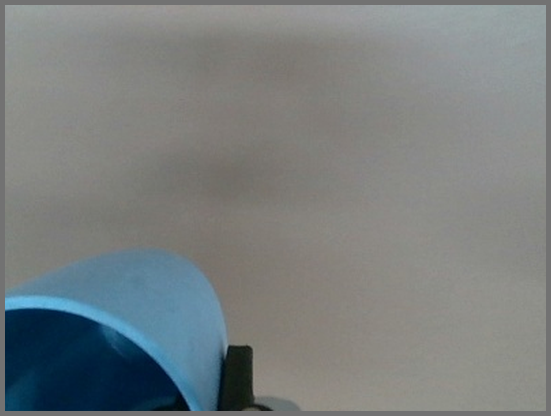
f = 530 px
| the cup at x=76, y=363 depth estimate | 0.19 m |
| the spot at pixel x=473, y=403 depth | 0.44 m |
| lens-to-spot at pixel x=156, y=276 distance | 0.18 m |
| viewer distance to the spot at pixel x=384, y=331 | 0.43 m |
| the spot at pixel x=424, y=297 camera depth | 0.42 m |
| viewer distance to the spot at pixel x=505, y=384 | 0.43 m |
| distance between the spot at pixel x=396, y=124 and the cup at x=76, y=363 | 0.27 m |
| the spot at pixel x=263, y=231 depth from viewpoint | 0.42 m |
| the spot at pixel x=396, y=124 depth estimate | 0.38 m |
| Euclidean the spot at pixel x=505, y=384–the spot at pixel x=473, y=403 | 0.03 m |
